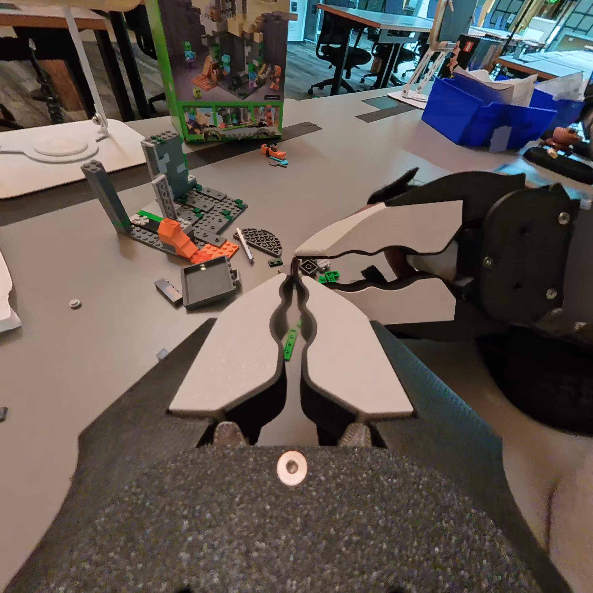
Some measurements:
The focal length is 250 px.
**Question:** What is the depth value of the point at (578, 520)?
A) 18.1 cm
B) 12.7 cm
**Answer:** A) 18.1 cm

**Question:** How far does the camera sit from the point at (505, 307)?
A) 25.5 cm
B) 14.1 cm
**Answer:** B) 14.1 cm

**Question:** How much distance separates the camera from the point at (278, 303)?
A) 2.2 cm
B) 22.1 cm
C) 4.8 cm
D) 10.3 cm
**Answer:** D) 10.3 cm

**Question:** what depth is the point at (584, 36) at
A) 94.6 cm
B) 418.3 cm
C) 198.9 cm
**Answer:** B) 418.3 cm

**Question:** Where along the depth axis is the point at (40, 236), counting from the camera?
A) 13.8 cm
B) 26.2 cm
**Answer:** B) 26.2 cm

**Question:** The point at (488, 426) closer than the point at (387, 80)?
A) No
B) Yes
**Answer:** B) Yes

